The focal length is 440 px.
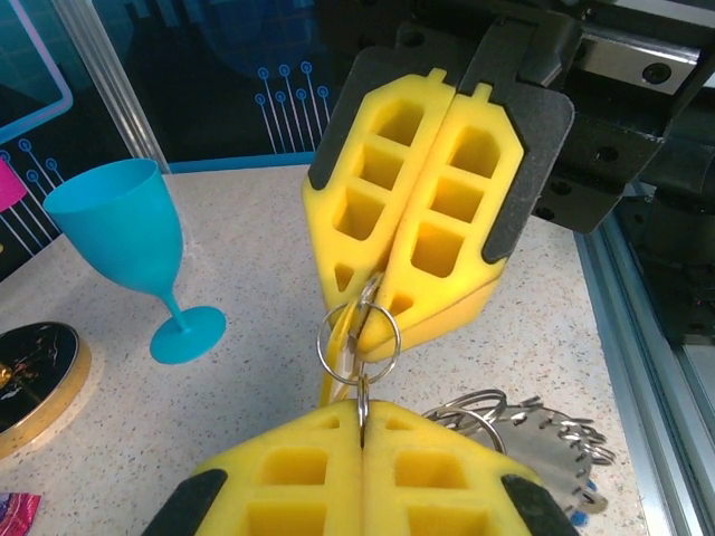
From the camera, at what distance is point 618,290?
373 mm

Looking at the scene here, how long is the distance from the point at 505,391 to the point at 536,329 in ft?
0.219

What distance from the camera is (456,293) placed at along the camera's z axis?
0.307 feet

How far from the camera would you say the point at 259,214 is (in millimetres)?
586

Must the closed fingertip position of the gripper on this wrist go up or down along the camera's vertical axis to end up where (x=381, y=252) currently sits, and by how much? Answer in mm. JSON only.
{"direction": "up", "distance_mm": 37}

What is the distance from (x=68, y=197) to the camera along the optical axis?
1.093 ft

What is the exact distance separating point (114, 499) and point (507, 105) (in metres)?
0.351

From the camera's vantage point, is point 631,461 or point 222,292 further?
point 222,292

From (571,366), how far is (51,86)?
2.571ft

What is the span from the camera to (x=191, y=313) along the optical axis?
44.2 centimetres

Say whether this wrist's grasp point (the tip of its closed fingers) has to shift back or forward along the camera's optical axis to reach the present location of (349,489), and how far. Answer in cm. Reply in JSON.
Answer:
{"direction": "back", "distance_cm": 3.3}

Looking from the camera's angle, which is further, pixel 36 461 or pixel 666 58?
pixel 36 461

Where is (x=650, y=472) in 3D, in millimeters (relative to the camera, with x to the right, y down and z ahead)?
(174, 122, 256)

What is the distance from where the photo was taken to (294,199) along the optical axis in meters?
0.603

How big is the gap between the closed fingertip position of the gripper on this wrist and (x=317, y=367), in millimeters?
277

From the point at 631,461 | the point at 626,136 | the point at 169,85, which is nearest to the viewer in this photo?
the point at 626,136

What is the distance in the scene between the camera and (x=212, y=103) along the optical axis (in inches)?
28.94

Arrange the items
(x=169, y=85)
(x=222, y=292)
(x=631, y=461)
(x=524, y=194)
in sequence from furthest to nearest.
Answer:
(x=169, y=85) > (x=222, y=292) > (x=631, y=461) > (x=524, y=194)

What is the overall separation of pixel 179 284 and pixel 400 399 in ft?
0.980

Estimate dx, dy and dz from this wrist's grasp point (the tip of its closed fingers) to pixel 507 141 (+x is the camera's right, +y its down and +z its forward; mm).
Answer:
(31, -62, 1)

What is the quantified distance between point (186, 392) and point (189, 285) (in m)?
0.156

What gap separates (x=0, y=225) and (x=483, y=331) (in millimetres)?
637

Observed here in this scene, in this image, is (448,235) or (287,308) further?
(287,308)

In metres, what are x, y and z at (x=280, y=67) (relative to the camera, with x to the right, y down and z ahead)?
(-0.119, -0.310, 0.671)

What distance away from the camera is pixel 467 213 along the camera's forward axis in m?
0.100

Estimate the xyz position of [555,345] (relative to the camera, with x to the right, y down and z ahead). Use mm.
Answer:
(154, 61, 336)

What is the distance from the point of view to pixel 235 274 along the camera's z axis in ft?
1.603
